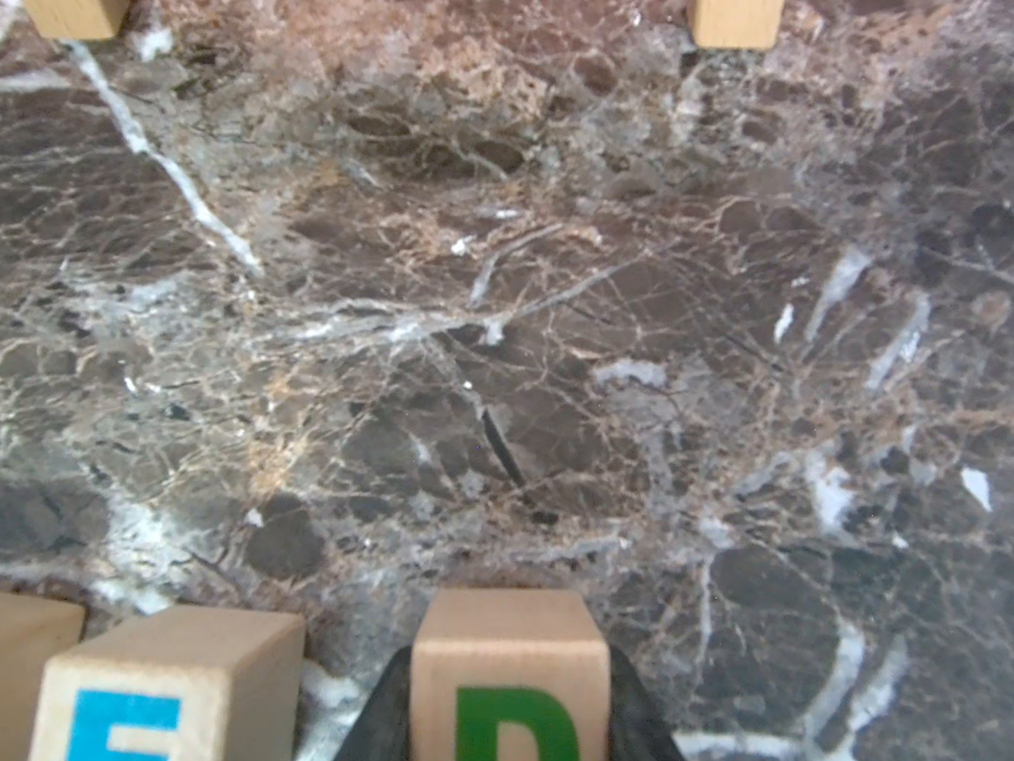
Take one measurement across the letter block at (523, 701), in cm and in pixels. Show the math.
Actual size ≈ 2.9 cm
Opposite edges: (410, 701), (610, 701)
Size in pixels = 610 − 410 = 200 px
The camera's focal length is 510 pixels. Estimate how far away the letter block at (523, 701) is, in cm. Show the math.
Depth = focal length × actual size ÷ size in pixels = 510 × 2.9 ÷ 200 = 7.4 cm
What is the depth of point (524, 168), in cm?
12.2
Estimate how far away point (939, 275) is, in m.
0.12
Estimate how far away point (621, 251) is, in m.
0.12
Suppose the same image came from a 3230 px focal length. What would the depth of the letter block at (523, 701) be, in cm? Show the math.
Depth = focal length × actual size ÷ size in pixels = 3230 × 2.9 ÷ 200 = 46.8 cm
